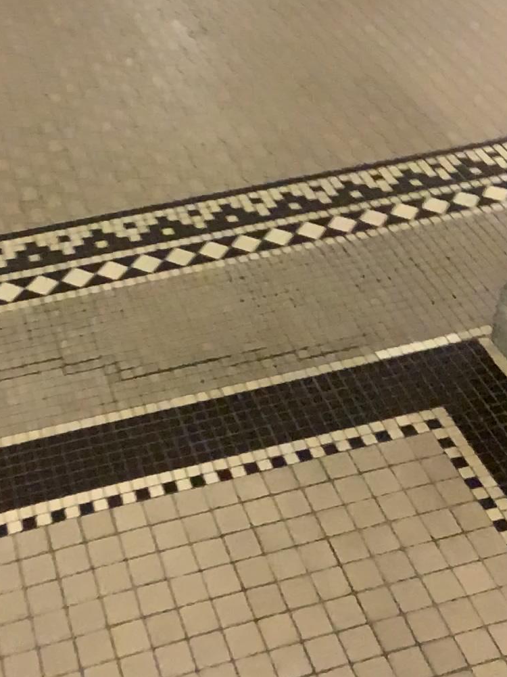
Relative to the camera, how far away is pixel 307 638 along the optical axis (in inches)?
52.6

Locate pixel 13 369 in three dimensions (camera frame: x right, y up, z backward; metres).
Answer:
(-0.38, -0.05, -1.69)

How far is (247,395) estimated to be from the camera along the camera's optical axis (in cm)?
165

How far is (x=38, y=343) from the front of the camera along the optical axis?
1.72m

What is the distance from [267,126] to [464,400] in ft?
2.73

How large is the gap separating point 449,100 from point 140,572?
4.50 feet

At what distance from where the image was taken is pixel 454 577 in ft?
4.60

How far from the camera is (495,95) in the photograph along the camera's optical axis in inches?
93.6

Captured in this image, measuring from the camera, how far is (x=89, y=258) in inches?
74.0

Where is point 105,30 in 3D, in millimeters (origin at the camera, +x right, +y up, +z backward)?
(-359, 748, -2552)

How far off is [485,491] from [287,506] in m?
0.27

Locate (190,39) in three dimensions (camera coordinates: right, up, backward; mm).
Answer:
(-146, 706, -2507)

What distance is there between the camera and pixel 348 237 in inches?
76.7

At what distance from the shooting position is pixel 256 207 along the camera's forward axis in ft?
6.55

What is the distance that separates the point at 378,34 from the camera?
2.55 meters
